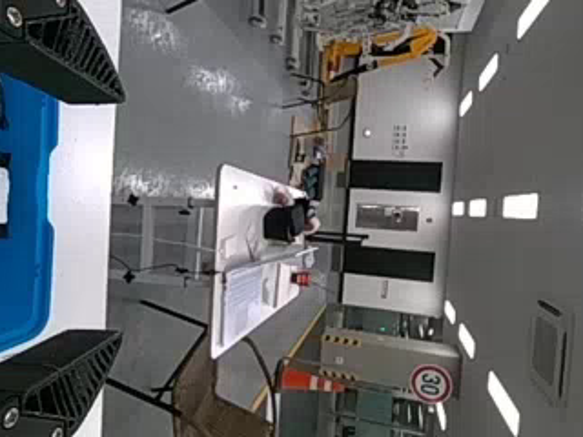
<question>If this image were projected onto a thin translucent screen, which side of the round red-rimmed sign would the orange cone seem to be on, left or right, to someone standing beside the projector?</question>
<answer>Left</answer>
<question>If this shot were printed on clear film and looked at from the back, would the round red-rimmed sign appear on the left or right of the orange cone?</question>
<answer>Left</answer>
